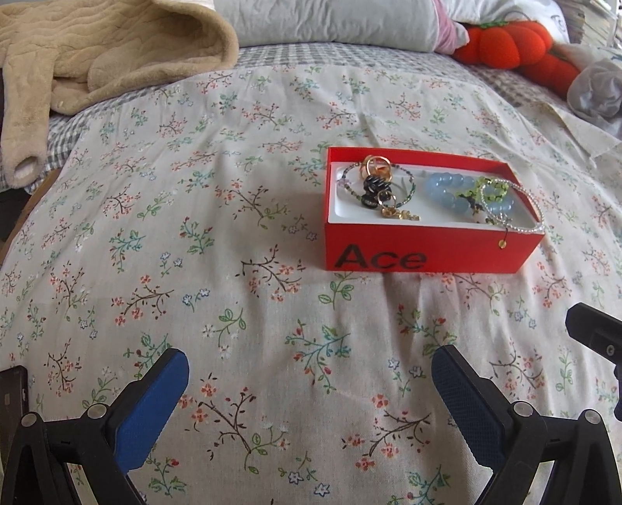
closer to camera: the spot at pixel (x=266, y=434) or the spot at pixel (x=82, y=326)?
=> the spot at pixel (x=266, y=434)
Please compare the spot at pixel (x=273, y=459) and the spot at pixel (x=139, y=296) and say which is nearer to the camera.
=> the spot at pixel (x=273, y=459)
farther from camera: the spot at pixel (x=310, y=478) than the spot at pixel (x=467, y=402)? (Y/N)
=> Y
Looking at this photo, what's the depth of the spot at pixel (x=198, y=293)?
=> 21.9 cm
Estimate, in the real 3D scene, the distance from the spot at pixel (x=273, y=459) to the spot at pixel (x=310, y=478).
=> 2.7 cm
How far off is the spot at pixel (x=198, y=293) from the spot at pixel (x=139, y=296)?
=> 5.8 cm
